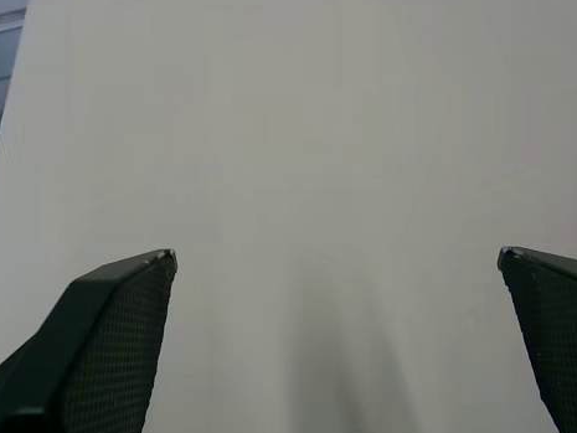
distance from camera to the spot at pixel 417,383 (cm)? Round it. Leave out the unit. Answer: 14
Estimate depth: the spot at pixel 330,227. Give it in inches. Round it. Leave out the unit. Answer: 7
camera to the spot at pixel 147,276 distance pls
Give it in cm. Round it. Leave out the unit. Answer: 9
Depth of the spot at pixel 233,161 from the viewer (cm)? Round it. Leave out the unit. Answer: 20
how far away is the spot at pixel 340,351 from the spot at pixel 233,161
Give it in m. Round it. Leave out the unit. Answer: 0.09
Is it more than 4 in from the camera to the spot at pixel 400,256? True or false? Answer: true
